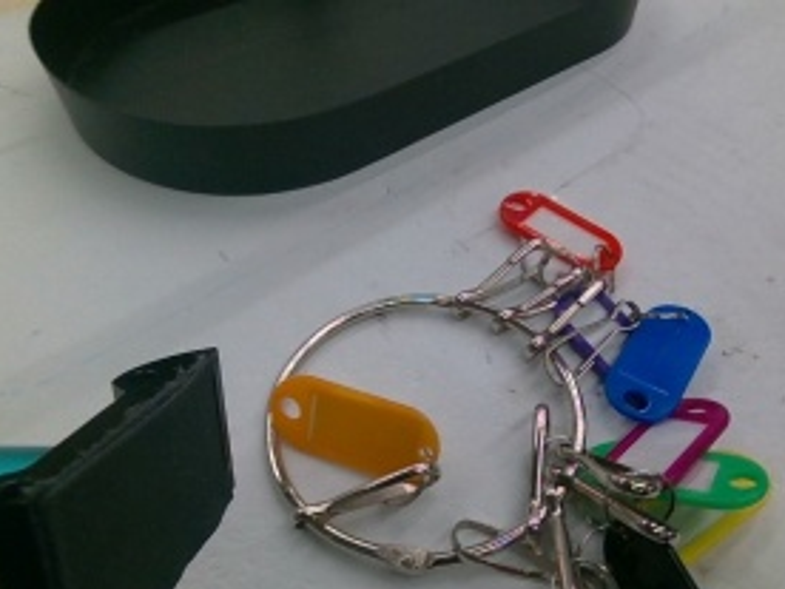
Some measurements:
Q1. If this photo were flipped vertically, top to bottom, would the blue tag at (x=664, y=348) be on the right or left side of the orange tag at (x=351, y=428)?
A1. Right.

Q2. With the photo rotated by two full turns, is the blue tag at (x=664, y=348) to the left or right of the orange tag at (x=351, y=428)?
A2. Right.

